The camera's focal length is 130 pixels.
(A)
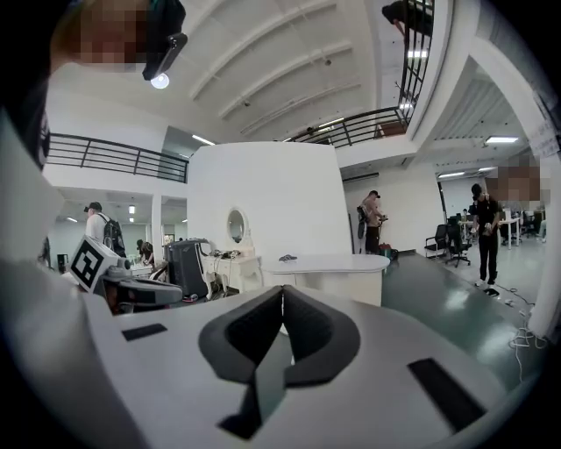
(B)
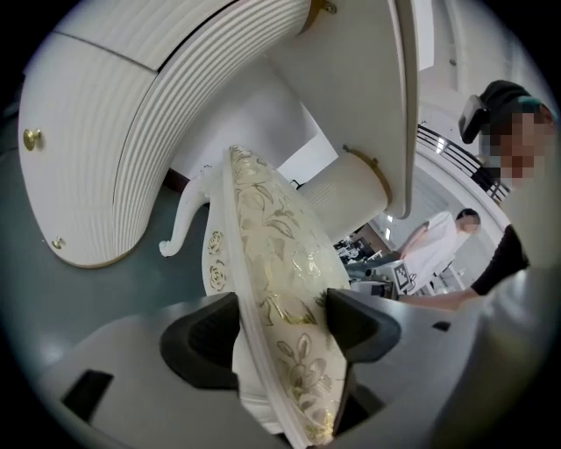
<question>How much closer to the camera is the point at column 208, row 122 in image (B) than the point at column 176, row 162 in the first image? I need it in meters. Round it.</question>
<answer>2.9 meters</answer>
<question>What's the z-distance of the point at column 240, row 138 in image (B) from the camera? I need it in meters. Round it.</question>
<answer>0.7 meters</answer>
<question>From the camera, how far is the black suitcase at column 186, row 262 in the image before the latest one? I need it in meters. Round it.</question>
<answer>2.0 meters</answer>
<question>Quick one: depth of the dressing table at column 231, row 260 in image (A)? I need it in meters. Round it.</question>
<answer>1.7 meters</answer>
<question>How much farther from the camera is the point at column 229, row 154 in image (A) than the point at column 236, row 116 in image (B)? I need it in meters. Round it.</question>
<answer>1.9 meters</answer>
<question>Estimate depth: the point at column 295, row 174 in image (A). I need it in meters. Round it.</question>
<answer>1.7 meters</answer>
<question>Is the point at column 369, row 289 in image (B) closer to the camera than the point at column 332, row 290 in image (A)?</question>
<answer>Yes</answer>
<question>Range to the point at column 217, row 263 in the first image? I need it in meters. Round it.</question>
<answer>1.8 meters</answer>
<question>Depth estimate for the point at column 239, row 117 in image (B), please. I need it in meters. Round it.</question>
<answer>0.6 meters</answer>
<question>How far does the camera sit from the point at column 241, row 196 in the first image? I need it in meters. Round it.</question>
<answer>2.2 meters</answer>
